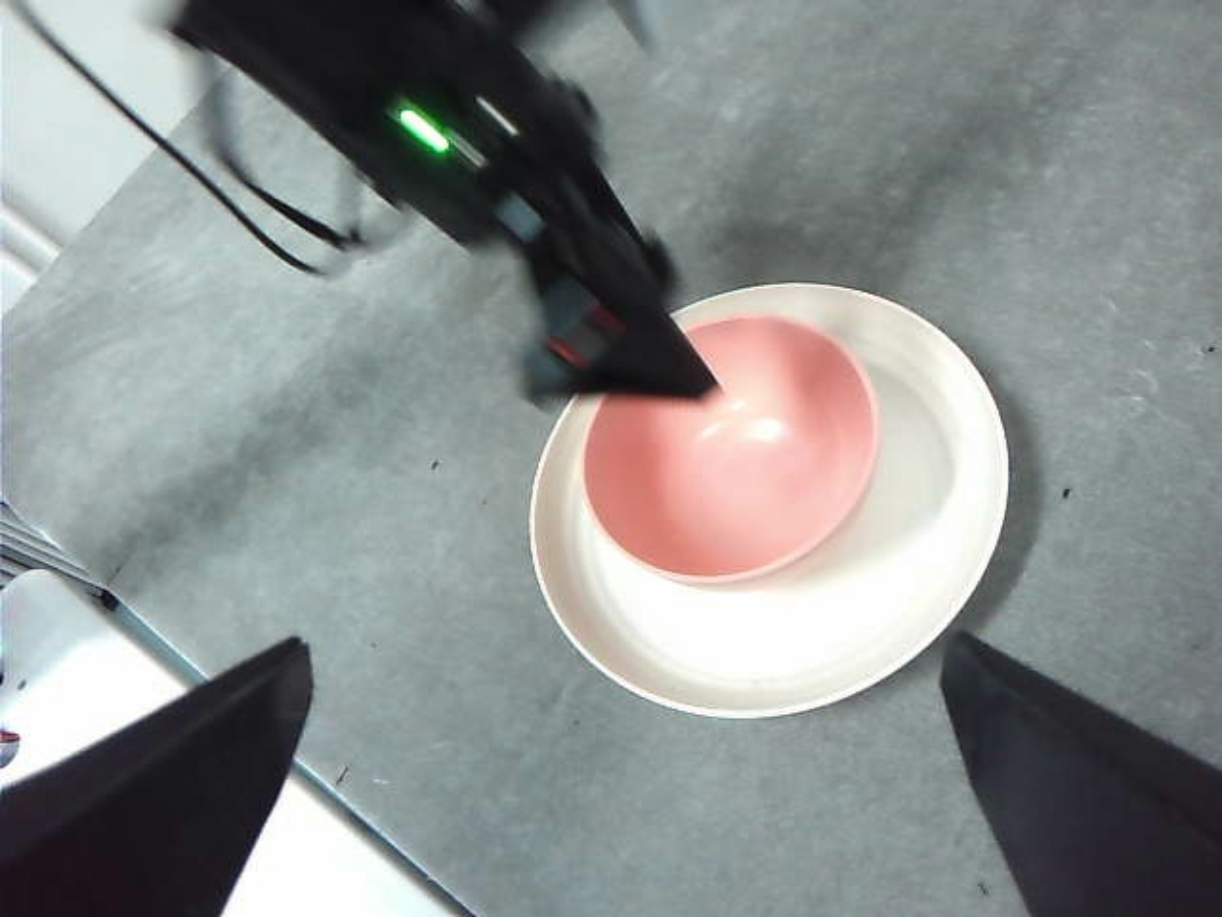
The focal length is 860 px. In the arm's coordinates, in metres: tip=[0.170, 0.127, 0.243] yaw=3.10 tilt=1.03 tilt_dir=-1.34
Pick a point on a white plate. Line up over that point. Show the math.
White plate: pixel (799, 639)
Going straight down, the gripper lands at: (886, 889)
Gap right in the image ~ -0.018 m
Gap up in the image ~ 0.088 m
Image right, in the arm's axes = (cos(yaw), sin(yaw)) = (cos(3.10), sin(3.10)) = (-0.999, 0.042)
Image up, in the arm's axes = (-sin(yaw), cos(yaw)) = (-0.042, -0.999)
Move = gap right * image right + gap up * image up = -0.018 * (-0.999, 0.042) + 0.088 * (-0.042, -0.999) = (0.014, -0.089) m
Target = tip + move = (0.170, 0.127) + (0.014, -0.089) = (0.184, 0.038) m
Distance to move = sqrt(0.014**2 + (-0.089)**2) = 0.090 m
Lined up already (within 0.02 m)? 0.090 >= 0.02, so no
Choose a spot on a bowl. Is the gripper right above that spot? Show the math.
Bowl: pixel (722, 486)
Going straight down, the gripper lands at: (886, 889)
Gap right in the image ~ -0.043 m
Gap up in the image ~ 0.162 m
Image right, in the arm's axes = (cos(yaw), sin(yaw)) = (cos(3.10), sin(3.10)) = (-0.999, 0.042)
Image up, in the arm's axes = (-sin(yaw), cos(yaw)) = (-0.042, -0.999)
Move = gap right * image right + gap up * image up = -0.043 * (-0.999, 0.042) + 0.162 * (-0.042, -0.999) = (0.036, -0.164) m
Target = tip + move = (0.170, 0.127) + (0.036, -0.164) = (0.206, -0.037) m
Distance to move = sqrt(0.036**2 + (-0.164)**2) = 0.168 m
Lined up (within 0.02 m)? 0.168 >= 0.02, so no
